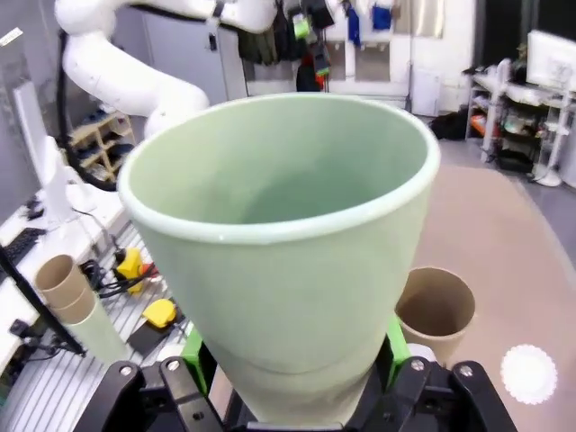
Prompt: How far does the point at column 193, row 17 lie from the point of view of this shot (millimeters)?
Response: ~597 mm

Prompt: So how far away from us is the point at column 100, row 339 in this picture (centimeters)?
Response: ~50.0 cm

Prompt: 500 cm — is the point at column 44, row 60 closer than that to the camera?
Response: yes

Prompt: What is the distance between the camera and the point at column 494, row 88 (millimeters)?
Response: ~2189 mm

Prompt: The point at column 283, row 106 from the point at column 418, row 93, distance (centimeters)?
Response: ~389.1 cm

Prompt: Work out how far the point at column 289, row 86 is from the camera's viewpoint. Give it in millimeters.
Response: ~3767 mm

